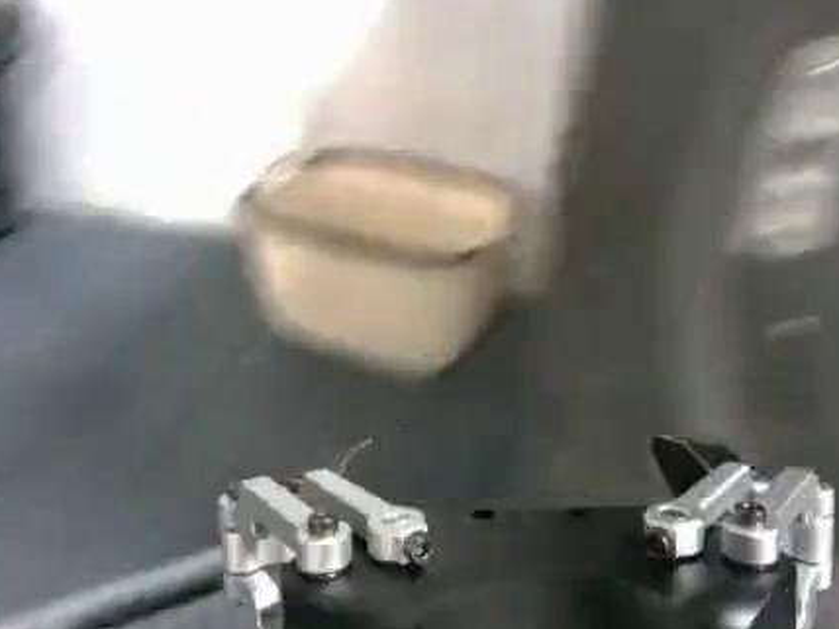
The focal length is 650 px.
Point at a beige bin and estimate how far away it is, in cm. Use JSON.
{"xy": [387, 263], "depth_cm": 97.9}
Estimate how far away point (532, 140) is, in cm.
109.4
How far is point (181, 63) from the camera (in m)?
1.12
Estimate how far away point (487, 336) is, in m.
1.15
